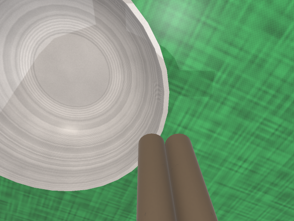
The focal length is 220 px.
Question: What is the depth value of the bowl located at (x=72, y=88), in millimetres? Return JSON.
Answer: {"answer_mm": 192}

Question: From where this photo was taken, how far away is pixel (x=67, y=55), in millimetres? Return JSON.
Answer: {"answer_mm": 179}

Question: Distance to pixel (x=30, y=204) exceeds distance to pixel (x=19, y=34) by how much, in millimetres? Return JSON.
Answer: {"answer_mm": 99}

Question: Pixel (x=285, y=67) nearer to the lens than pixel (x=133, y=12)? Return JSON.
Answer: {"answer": false}

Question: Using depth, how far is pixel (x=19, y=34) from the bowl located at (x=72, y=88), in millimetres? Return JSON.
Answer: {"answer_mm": 57}

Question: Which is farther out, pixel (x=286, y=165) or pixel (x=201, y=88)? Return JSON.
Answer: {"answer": "pixel (x=286, y=165)"}

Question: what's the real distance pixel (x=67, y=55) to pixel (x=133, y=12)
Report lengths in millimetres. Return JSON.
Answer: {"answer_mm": 89}

